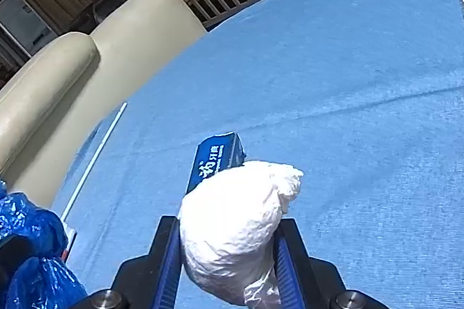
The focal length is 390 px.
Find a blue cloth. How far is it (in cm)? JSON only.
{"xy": [347, 78], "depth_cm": 42.8}
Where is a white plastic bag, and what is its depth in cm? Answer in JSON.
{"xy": [229, 219], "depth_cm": 10.7}
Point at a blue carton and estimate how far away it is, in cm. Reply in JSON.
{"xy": [222, 152], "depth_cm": 42.0}
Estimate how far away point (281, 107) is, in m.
0.475
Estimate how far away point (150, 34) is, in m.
1.062
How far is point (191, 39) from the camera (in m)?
1.157
